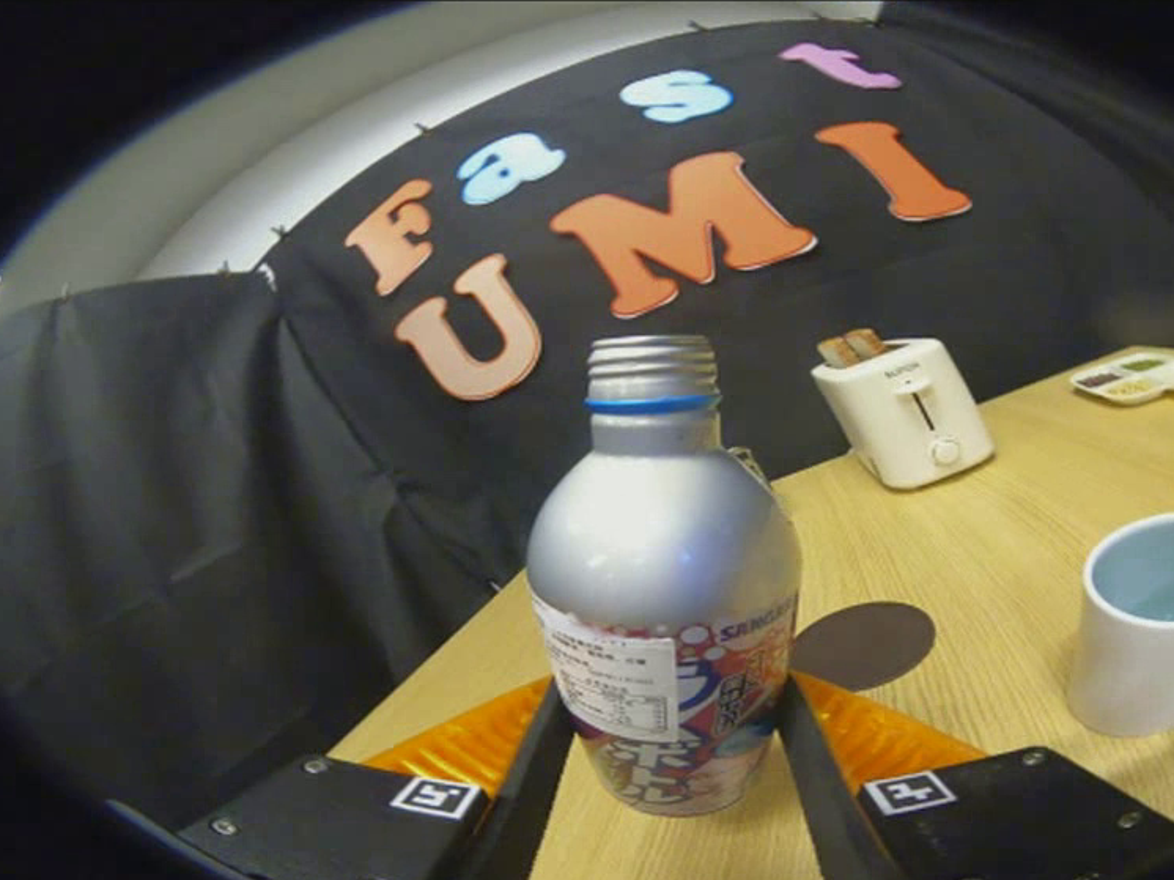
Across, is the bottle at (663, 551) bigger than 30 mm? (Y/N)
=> Y
